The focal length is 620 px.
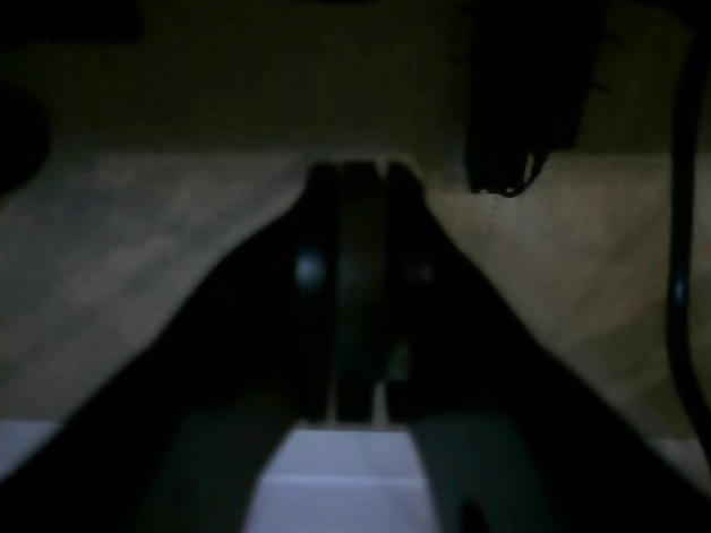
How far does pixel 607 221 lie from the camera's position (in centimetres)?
61.5

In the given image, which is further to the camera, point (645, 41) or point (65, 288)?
point (65, 288)

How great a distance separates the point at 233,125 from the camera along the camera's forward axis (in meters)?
0.55

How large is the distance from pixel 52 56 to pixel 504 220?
44.1 cm

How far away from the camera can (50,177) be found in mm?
591

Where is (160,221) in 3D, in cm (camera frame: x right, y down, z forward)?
(-19.9, -4.6, 62.2)

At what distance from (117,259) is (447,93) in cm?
38.8

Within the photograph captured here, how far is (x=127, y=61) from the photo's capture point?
515mm

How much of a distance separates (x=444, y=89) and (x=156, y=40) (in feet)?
0.80

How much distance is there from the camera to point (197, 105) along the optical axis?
0.54 meters

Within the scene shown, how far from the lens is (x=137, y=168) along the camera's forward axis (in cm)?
58.3

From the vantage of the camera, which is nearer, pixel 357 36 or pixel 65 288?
pixel 357 36

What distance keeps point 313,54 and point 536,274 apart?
33.0 centimetres

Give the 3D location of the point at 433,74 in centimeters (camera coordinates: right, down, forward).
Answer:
(6.5, -16.2, 51.2)

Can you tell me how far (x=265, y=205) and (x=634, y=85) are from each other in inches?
13.83

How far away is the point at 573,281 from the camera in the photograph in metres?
0.66

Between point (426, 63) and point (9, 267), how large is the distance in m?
0.50

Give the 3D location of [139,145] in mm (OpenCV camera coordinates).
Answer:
(-201, -113, 566)

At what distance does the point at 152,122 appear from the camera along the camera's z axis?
0.55 metres

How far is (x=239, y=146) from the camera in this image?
56.5 cm
